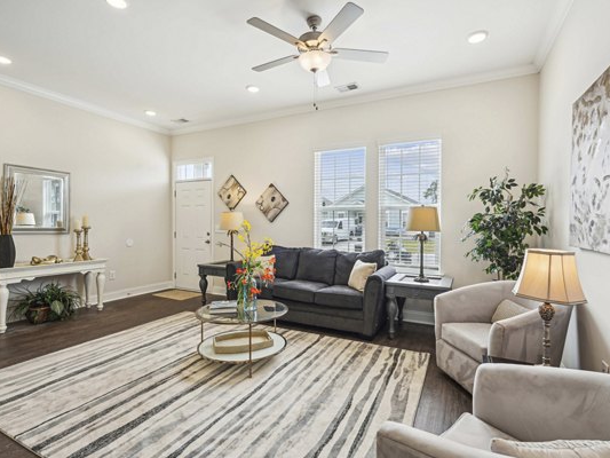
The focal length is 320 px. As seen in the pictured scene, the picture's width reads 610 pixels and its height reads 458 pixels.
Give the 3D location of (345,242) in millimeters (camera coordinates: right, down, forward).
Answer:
(572, 188, 4621)

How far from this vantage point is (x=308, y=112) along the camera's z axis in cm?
482

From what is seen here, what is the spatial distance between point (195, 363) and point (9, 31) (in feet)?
11.3

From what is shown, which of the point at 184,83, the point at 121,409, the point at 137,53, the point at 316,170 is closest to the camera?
the point at 121,409

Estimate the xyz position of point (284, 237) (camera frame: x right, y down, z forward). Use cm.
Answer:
(-32, 13, 503)

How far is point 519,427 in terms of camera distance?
50.4 inches

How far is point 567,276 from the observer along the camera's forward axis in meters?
1.60

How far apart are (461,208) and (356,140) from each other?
1639 millimetres

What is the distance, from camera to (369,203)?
4.39 metres

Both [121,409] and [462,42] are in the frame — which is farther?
[462,42]

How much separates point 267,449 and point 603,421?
1.52 m

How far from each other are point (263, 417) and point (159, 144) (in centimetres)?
536

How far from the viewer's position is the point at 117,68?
3617mm

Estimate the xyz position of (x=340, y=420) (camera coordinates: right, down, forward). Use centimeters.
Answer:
(23, 123, 206)

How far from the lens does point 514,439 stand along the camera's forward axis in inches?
50.2

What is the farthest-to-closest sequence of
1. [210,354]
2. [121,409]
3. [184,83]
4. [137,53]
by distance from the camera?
1. [184,83]
2. [137,53]
3. [210,354]
4. [121,409]

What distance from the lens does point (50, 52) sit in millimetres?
3264

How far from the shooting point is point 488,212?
3425mm

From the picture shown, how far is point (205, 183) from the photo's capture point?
579 cm

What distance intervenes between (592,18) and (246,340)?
11.3 ft

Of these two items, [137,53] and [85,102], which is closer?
[137,53]

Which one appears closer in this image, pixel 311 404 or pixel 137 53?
pixel 311 404

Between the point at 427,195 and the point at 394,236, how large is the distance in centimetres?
67
